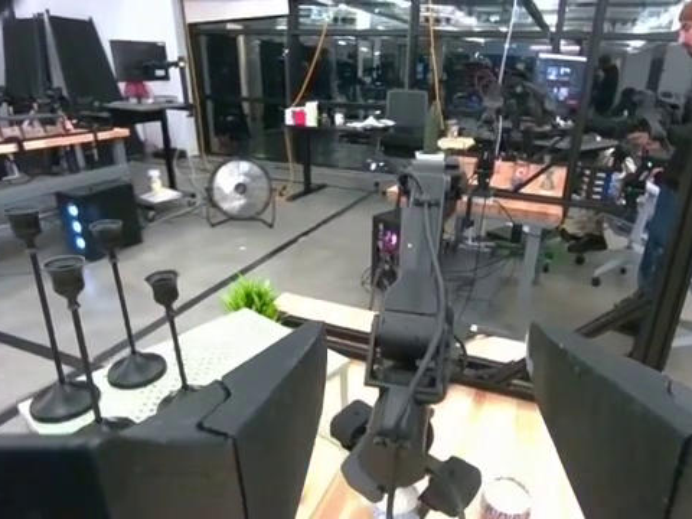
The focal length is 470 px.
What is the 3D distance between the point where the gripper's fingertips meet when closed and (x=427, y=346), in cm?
35.5

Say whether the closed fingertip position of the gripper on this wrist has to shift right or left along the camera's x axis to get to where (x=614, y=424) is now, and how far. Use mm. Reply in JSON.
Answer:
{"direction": "right", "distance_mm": 22}

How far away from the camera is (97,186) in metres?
3.07

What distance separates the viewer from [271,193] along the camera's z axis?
12.517 feet

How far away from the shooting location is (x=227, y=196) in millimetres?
3714

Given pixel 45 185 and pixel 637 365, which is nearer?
pixel 637 365

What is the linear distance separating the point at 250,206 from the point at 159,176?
74.0 cm

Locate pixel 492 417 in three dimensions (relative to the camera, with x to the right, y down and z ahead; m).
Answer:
(0.262, 0.282, 0.810)

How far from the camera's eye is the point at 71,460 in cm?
3.7

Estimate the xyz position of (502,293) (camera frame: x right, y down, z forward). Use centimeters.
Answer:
(90.9, 19.7, 263.5)

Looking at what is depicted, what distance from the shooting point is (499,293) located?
263.6cm

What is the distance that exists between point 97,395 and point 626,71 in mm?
3678

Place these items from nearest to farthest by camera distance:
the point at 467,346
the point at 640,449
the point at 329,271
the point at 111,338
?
the point at 640,449
the point at 467,346
the point at 111,338
the point at 329,271

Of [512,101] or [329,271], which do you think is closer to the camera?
[512,101]

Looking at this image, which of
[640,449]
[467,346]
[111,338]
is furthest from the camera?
[111,338]

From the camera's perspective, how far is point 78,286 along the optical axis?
0.45 metres

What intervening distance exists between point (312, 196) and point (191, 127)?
3.845 feet

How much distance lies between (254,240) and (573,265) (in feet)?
7.20

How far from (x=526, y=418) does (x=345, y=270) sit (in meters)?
2.09

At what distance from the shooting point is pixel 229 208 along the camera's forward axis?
3735 millimetres

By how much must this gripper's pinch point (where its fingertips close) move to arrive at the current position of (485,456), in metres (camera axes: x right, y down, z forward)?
(0.202, 0.294, 0.614)

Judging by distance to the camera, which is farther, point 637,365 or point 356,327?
point 356,327

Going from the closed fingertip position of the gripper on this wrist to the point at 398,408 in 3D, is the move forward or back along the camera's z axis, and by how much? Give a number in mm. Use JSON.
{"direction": "forward", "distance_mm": 330}

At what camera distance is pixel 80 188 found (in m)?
3.02

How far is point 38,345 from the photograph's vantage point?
2.16 metres

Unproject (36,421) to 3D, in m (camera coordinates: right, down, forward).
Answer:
(-0.338, 0.178, 0.539)

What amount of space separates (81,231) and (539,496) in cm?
300.8
